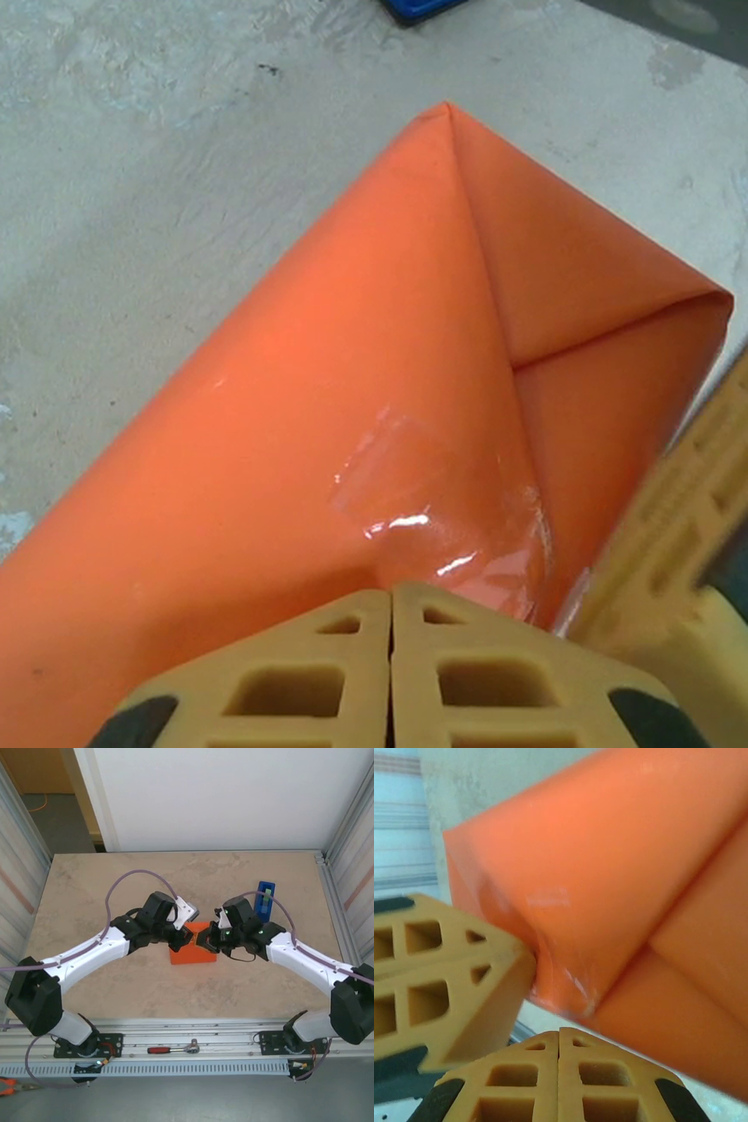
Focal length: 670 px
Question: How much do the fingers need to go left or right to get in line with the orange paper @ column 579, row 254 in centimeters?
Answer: right 3.3 cm

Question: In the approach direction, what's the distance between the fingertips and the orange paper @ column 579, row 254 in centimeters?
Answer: 4.4 cm

